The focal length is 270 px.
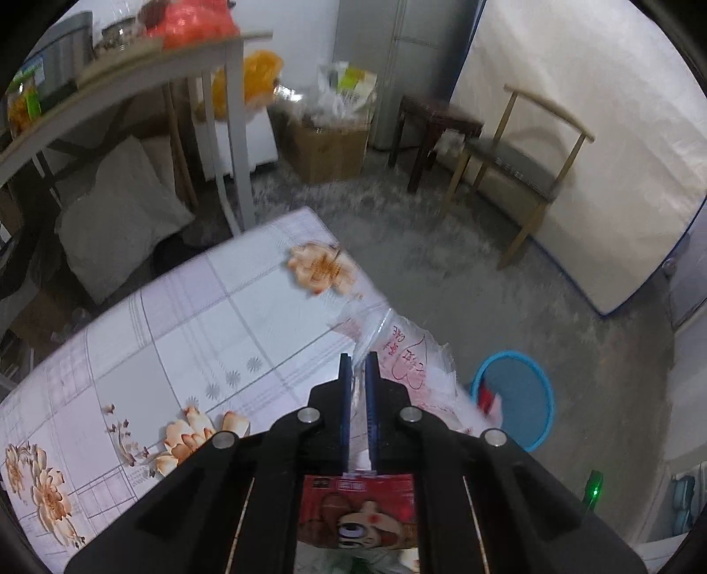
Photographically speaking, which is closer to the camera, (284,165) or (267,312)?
(267,312)

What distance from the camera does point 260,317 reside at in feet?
0.91

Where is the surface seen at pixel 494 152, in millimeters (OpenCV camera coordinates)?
(555, -572, 853)

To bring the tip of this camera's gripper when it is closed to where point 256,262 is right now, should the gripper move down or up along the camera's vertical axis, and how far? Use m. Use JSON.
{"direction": "up", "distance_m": 0.080}

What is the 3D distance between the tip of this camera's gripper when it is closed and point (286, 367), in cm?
14.0

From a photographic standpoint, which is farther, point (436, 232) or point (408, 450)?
point (436, 232)

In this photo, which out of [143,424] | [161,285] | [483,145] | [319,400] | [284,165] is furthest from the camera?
[284,165]

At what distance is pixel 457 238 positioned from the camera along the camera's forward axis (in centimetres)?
114.2

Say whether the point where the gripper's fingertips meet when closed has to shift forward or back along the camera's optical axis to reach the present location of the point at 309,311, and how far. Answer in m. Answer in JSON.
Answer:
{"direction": "forward", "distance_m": 0.158}

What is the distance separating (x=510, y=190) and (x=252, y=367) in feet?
4.93

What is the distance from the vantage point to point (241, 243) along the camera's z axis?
0.33 m

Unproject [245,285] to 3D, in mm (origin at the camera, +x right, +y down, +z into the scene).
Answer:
(-124, -16, 298)

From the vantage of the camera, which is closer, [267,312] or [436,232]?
[267,312]

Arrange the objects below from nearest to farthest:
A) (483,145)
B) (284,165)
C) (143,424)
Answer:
(143,424) → (483,145) → (284,165)

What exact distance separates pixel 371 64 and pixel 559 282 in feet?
5.15

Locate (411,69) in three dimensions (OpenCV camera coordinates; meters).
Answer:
(0.326, -1.274, 1.092)

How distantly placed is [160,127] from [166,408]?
118.0 centimetres

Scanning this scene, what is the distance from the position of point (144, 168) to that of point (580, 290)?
208.0 cm

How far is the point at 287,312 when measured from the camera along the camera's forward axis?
0.28 m

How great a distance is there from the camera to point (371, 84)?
1.13 metres

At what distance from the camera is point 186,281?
0.29 m

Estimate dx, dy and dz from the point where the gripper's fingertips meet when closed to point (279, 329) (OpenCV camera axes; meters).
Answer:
(-0.076, -0.003, 0.142)

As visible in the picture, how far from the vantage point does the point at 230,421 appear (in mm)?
214

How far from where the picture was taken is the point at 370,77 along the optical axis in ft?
3.65

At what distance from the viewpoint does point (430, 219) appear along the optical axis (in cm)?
118.6

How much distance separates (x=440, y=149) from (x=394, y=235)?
487 mm

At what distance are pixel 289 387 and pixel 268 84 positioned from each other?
1.51 metres
